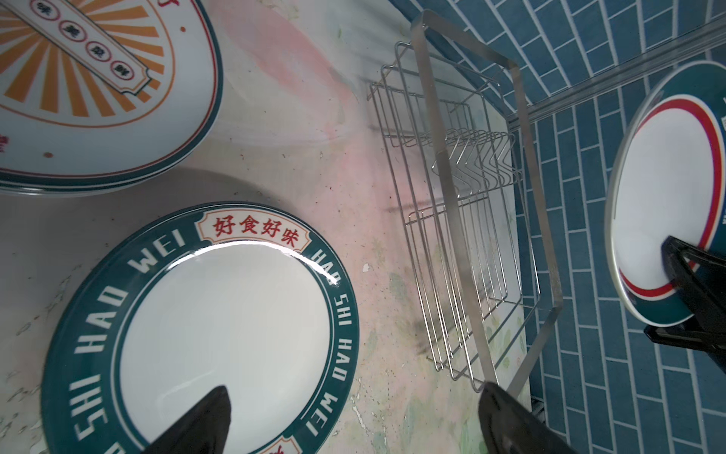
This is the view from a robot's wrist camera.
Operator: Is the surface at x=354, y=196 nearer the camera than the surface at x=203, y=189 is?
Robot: no
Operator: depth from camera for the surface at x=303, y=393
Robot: about 22.6cm
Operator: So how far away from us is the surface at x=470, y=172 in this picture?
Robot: about 53.3cm
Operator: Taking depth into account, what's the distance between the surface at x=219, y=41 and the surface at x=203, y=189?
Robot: about 13.2cm
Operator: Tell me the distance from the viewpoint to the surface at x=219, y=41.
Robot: about 23.2cm
